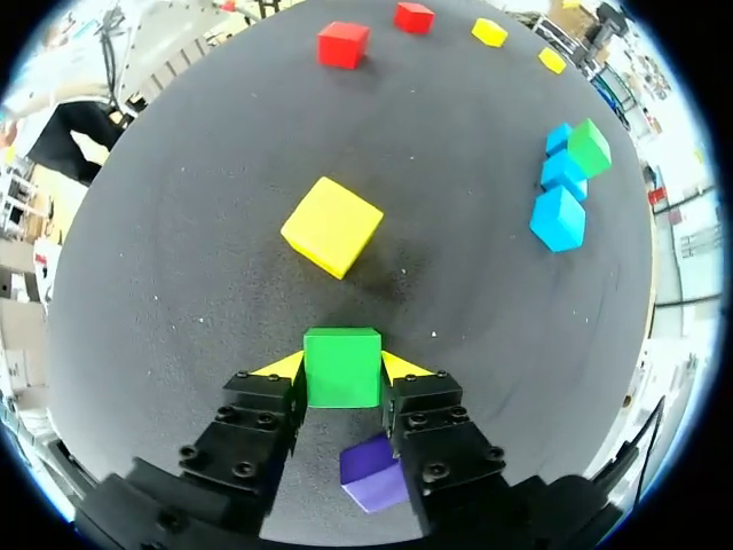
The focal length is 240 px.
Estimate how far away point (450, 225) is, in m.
0.13
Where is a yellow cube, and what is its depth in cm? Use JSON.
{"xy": [333, 226], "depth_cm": 9.1}
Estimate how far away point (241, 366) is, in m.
0.11
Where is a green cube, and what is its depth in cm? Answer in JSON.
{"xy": [343, 366], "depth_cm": 8.6}
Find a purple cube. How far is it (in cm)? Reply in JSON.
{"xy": [373, 472], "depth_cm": 7.9}
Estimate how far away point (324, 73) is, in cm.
13.8
